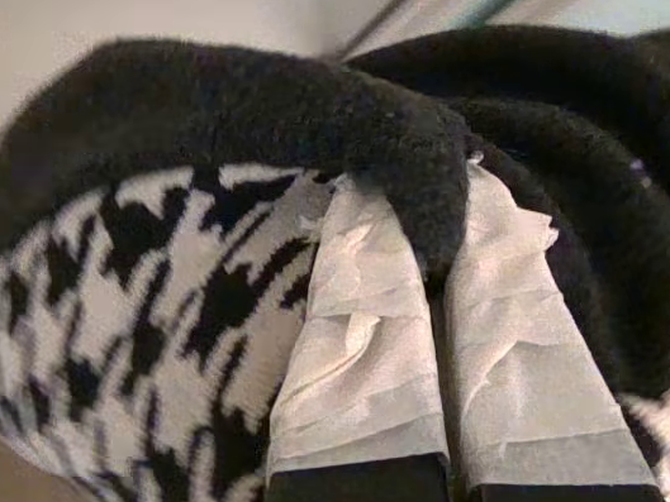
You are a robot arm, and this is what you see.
Find the depth of the spot at (222, 17).
around 926 mm

Tell me how far into the scene the spot at (337, 23) sits, measured from the camera.
around 915 mm

Which is further off, the spot at (551, 5) or the spot at (190, 6)?
the spot at (190, 6)

Find the depth of the spot at (152, 13).
around 885 mm

does the camera sit more than 2100 mm from the spot at (61, 12)
(Y/N)
N

The spot at (222, 17) to the spot at (337, 23), how far?
around 133 mm

